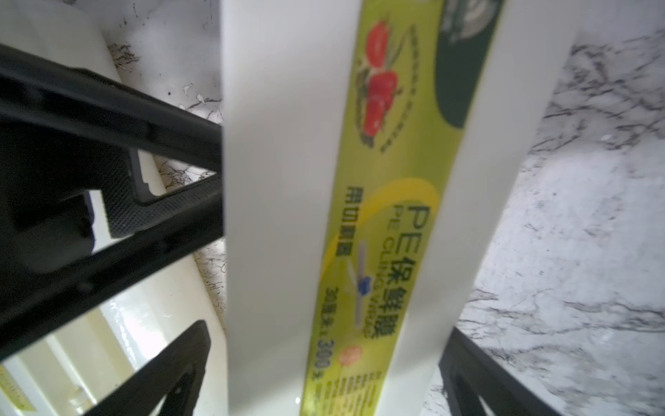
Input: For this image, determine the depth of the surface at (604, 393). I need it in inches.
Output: ~7.3 in
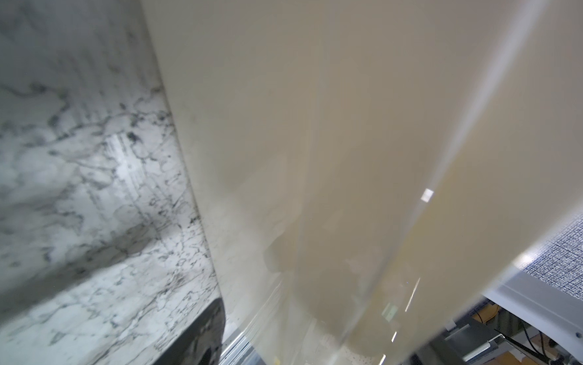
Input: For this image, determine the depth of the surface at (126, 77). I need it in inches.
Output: ~2.5 in
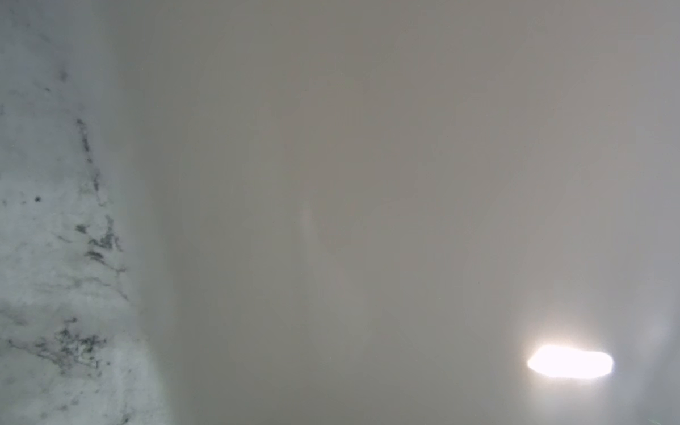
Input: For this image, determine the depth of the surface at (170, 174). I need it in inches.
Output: ~6.4 in
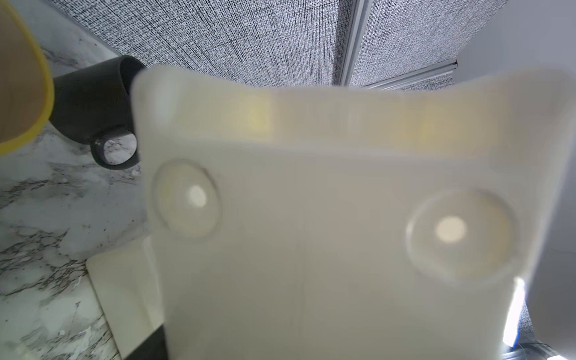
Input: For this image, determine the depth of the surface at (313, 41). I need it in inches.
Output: ~21.0 in
